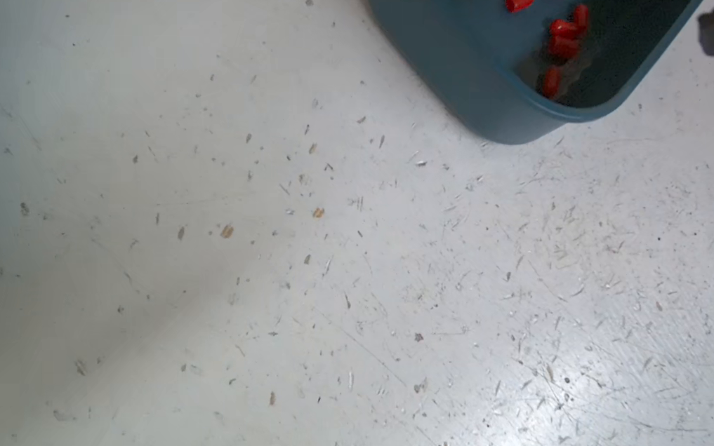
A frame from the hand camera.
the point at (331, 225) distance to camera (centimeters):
24
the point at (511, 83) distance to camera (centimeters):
22
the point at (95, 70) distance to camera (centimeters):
23
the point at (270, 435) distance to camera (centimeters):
22
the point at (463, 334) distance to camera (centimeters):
25
